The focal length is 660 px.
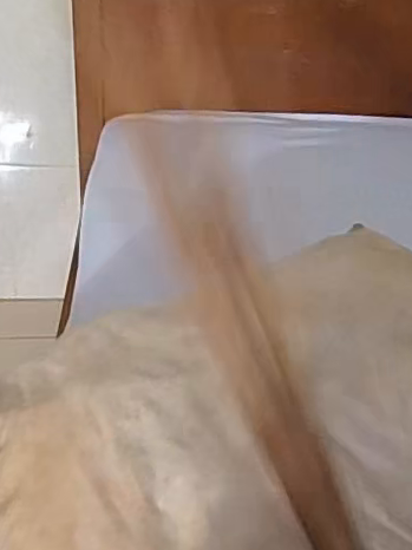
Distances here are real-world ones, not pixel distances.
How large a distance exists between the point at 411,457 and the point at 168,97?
0.984 meters

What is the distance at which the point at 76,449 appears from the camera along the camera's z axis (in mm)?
607

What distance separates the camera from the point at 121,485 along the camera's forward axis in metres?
0.578

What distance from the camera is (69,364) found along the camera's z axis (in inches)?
27.43

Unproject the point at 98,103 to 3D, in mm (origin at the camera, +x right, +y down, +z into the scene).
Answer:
(-228, -369, 1401)

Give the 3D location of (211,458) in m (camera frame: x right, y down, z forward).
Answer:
(0.006, 0.157, 0.586)

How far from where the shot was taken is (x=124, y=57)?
4.456 ft

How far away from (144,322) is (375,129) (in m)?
0.871

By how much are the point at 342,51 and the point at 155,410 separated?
3.400ft

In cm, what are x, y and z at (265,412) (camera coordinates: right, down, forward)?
(4.2, 9.4, 46.9)

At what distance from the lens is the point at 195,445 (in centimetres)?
58.9

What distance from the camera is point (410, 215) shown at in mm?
1380

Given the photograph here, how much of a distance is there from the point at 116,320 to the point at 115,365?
0.218ft

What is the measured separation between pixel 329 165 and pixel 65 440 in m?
0.973

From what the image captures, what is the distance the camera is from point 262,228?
1.451 metres

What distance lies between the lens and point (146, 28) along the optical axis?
132.9cm

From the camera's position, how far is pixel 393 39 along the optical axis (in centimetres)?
136.3
